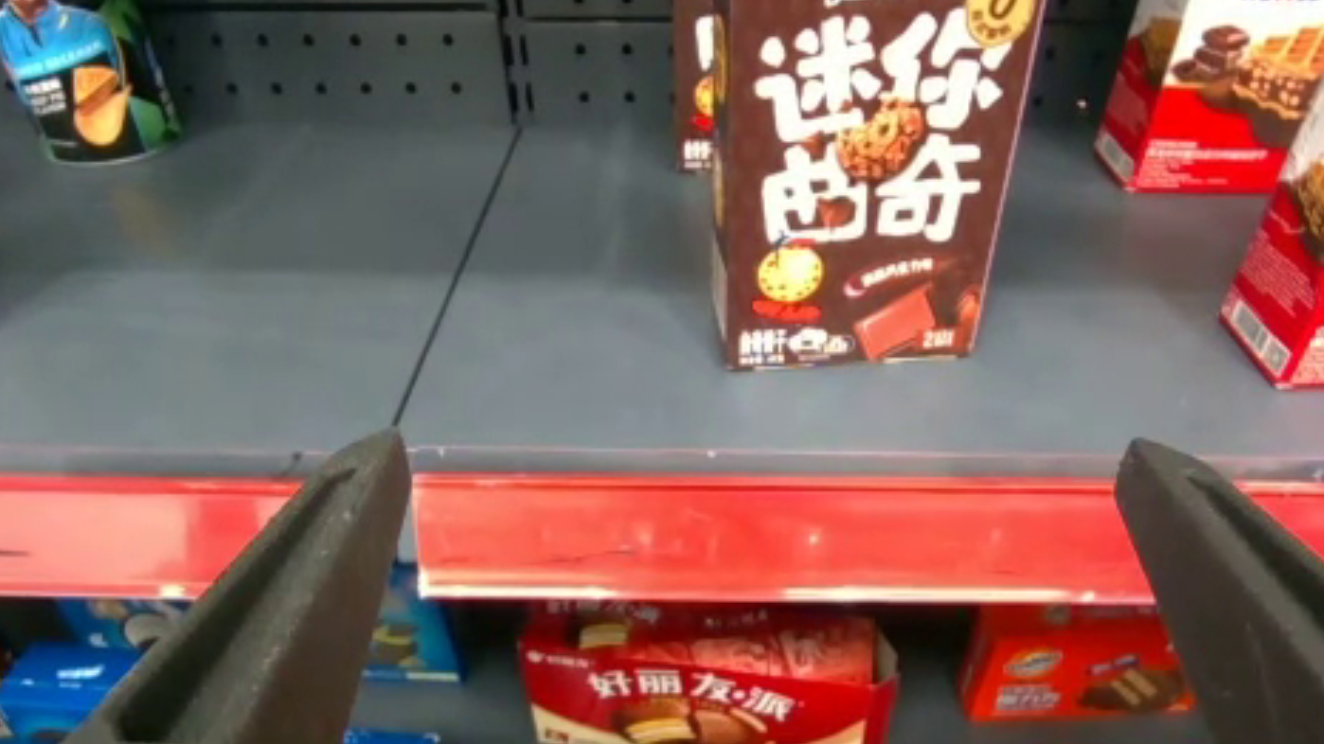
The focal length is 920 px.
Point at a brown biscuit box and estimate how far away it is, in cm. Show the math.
Pixel: (867, 72)
Opposite edges: (714, 176), (1007, 176)
Span in the image = 1007 - 714 = 293 px
Real span ≈ 9.1 cm
Depth = focal length × real span / span in the image = 920 × 9.1 / 293 = 28.6 cm
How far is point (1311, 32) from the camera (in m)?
0.379
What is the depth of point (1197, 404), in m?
0.304
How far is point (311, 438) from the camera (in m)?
0.295
